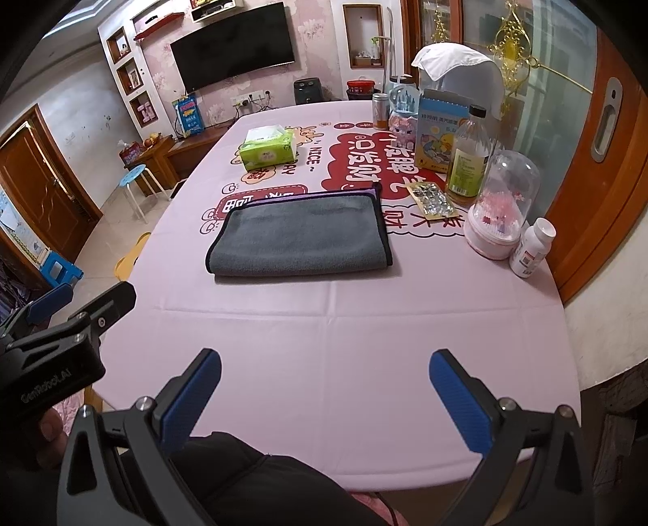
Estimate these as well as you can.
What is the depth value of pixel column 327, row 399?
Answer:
That's 10.9 inches.
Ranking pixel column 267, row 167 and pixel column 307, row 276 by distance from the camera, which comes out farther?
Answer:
Pixel column 267, row 167 is farther.
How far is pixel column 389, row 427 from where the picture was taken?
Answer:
That's 9.8 inches.
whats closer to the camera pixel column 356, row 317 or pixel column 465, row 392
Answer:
The closer one is pixel column 465, row 392.
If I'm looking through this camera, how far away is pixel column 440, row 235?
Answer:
Around 15.6 inches.
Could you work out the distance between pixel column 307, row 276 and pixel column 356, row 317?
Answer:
Somewhere around 4.0 inches.
